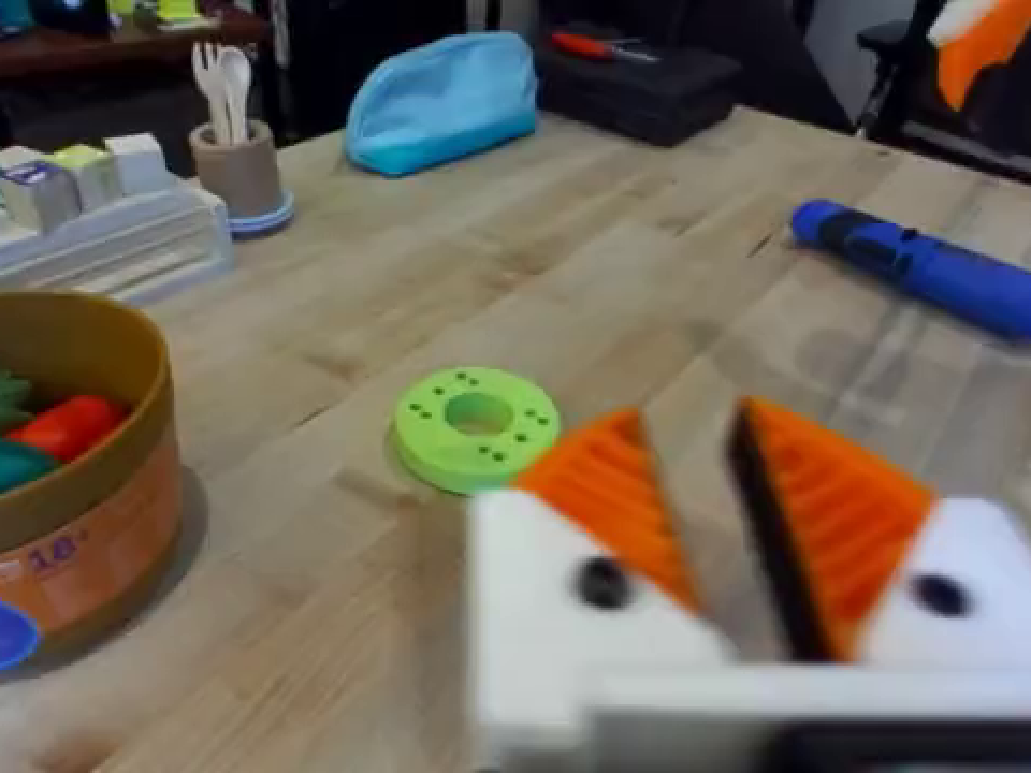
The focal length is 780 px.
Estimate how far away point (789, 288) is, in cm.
58.9
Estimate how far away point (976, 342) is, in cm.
54.9
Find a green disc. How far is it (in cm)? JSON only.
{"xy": [473, 428], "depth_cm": 43.2}
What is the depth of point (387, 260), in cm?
58.2
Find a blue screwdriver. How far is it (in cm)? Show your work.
Pixel: (999, 297)
Edges: (934, 304), (957, 248)
Size in the image = √((957 - 934)² + (304 - 248)²) = 61 px
Real size ≈ 4.2 cm
Distance from the camera = focal length · real size / size in the image = 780 · 4.2 / 61 = 53.7 cm
